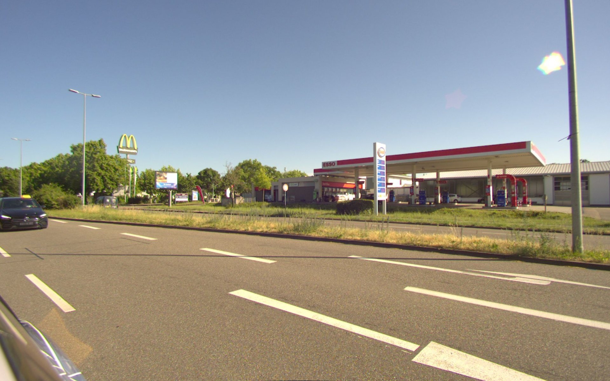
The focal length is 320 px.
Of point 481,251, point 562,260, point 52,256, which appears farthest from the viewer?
point 52,256

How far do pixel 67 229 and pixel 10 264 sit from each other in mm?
9334

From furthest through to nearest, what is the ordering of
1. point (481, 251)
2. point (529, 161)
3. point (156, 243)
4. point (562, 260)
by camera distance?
point (529, 161) → point (156, 243) → point (481, 251) → point (562, 260)

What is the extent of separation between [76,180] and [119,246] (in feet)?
284

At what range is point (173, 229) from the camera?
14586 millimetres

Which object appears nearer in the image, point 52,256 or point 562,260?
point 562,260

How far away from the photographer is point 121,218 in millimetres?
18601

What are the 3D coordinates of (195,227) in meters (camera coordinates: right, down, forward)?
(-4.68, 1.64, 14.19)

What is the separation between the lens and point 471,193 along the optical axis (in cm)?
5197

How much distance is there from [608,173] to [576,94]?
48.2m

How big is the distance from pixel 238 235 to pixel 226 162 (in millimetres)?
32240

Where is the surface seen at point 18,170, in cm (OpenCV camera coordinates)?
(-4769, -303, 5361)

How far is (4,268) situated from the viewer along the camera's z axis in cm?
683

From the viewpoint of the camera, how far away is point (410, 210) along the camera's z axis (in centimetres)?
3154

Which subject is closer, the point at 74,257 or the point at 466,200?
the point at 74,257

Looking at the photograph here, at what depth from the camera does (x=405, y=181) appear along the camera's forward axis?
77.4 metres

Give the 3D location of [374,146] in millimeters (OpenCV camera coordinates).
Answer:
(6582, -3724, 28316)

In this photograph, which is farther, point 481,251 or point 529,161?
point 529,161

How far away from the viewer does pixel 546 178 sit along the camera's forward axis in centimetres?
4554

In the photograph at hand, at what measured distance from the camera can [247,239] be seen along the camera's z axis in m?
11.0

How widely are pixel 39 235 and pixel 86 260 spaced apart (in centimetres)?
809

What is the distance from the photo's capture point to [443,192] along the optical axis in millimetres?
44197

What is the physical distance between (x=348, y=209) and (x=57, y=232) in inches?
884
